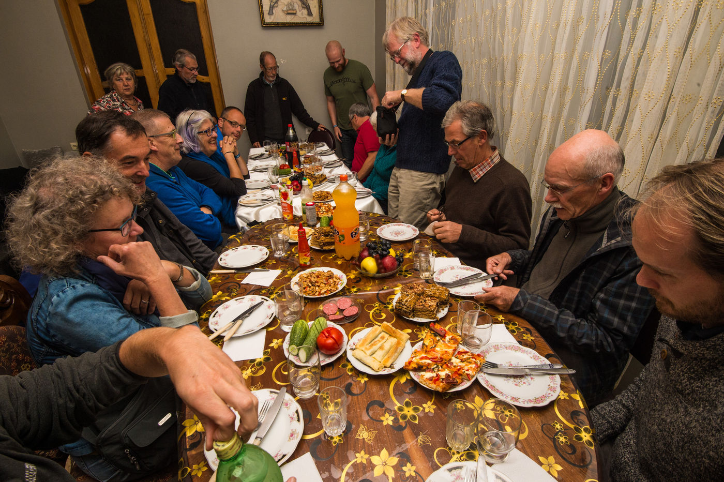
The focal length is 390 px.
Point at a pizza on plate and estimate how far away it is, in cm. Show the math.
Position in the image: (443, 360)
Edges: (413, 351), (477, 371)
Apparent size = √((477 - 413)² + (371 - 351)²) = 67 px
True size ≈ 16.0 cm
Distance from the camera = focal length · true size / apparent size = 390 · 16.0 / 67 = 93.1 cm
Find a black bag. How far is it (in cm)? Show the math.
Position in the image: (138, 429)
Edges: (109, 463), (173, 386)
Apparent size = √((173 - 109)² + (463 - 386)²) = 100 px
True size ≈ 25.8 cm
Distance from the camera = focal length · true size / apparent size = 390 · 25.8 / 100 = 100.6 cm
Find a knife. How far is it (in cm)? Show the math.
Position in the image: (526, 371)
Edges: (480, 371), (575, 371)
Apparent size = 575 - 480 = 95 px
True size ≈ 22.0 cm
Distance from the camera = focal length · true size / apparent size = 390 · 22.0 / 95 = 90.3 cm
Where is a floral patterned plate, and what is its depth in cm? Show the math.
Position in the image: (277, 431)
Edges: (213, 469), (301, 410)
Apparent size = √((301 - 213)² + (469 - 410)²) = 106 px
True size ≈ 22.2 cm
Distance from the camera = focal length · true size / apparent size = 390 · 22.2 / 106 = 81.7 cm
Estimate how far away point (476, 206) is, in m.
1.800
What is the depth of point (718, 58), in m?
1.200
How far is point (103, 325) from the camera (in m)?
0.963
